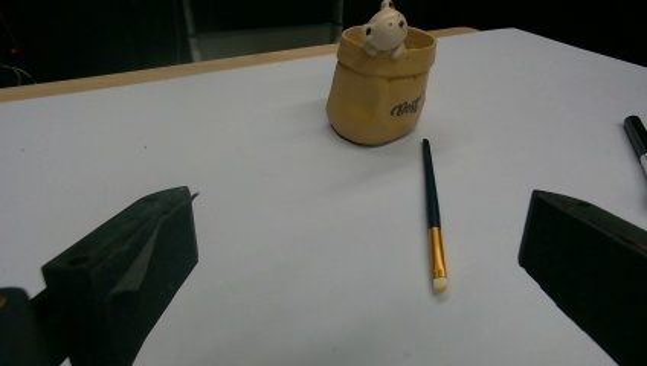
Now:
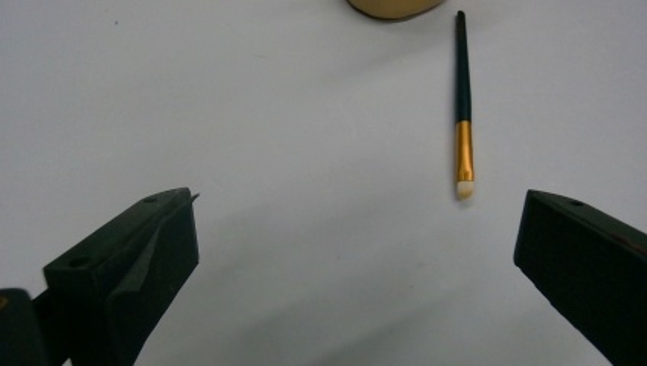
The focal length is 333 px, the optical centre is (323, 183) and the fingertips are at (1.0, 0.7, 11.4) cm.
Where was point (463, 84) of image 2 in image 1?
[431, 196]
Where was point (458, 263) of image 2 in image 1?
[440, 353]
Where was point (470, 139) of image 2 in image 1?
[441, 242]
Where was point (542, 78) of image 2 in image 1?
[496, 191]
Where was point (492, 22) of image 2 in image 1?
[450, 147]
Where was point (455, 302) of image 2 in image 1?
out of view
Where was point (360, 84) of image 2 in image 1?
[346, 197]
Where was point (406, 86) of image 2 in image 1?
[385, 198]
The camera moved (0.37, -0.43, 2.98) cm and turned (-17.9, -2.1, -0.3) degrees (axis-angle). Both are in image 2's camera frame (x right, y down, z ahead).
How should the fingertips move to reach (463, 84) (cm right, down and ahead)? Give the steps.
Match in image 1: (431, 196)
Lens distortion: small
Corrected for the turn = (431, 196) rotated by (17.9, 2.1, 0.3) degrees = (449, 90)
Shift in x = 449 - 463 = -14 px
Pixels from centre = 449 - 323 = 126 px
Depth = (focal length * move right - pixels from centre * move ahead) / shift = (333 * 0.37 - 126 * 2.98) / (-14) = (123.21 - 375.48) / (-14) = -252.27 / (-14) = 18.0 cm
Right of the camera = (x - centre x) * depth / focal length = (463 - 323) * 18.0 / 333 = 7.6 cm
Down from the camera = (y - centre y) * depth / focal length = (84 - 183) * 18.0 / 333 = -5.4 cm
Offset = (right, down, depth) - fingertips = (7.6, -5.4, 18.0) - (1.0, 0.7, 11.4) = (6.6, -6.1, 6.6) cm
If I closed now, would that point be between the fingertips? no
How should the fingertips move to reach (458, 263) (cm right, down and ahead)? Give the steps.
Match in image 1: (440, 353)
Lens distortion: small
Corrected for the turn = (440, 353) rotated by (17.9, 2.1, 0.3) degrees = (441, 238)
Shift in y = 238 - 263 = -25 px
Pixels from centre = 238 - 183 = 55 px
Depth = (focal length * move down - pixels from centre * move ahead) / shift = (333 * (-0.43) - 55 * 2.98) / (-25) = (-143.19 - 163.9) / (-25) = -307.09 / (-25) = 12.3 cm
Right of the camera = (x - centre x) * depth / focal length = (458 - 323) * 12.3 / 333 = 5.0 cm
Down from the camera = (y - centre y) * depth / focal length = (263 - 183) * 12.3 / 333 = 3.0 cm
Offset = (right, down, depth) - fingertips = (5.0, 3.0, 12.3) - (1.0, 0.7, 11.4) = (4.0, 2.3, 0.9) cm
If I closed now, would that point be between the fingertips? no
